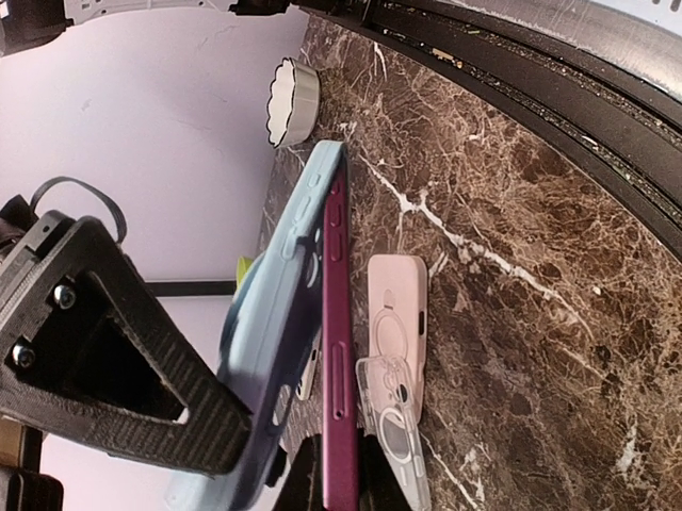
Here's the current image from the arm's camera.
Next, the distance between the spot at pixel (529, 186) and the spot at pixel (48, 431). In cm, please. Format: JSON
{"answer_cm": 24.3}
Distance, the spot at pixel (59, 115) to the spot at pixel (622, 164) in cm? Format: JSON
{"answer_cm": 82.0}
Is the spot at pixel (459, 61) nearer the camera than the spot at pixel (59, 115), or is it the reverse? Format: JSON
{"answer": "spot at pixel (459, 61)"}
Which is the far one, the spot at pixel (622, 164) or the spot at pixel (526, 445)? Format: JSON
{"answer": "spot at pixel (526, 445)"}
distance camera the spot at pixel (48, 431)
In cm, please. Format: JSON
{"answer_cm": 6.5}
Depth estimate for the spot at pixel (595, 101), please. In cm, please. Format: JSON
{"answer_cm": 14.5}
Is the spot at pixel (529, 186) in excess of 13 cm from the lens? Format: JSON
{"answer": true}
